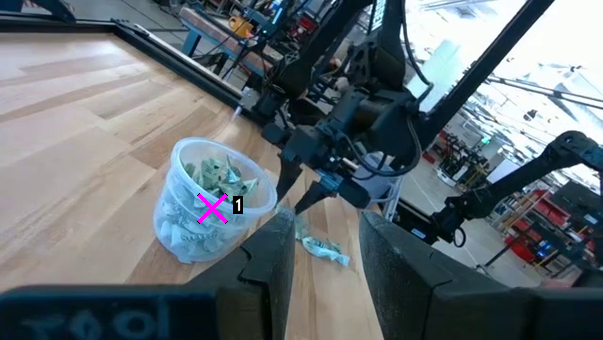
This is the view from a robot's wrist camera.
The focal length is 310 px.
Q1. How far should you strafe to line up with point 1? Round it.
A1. 8 cm to the left.

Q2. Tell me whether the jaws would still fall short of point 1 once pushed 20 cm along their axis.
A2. No.

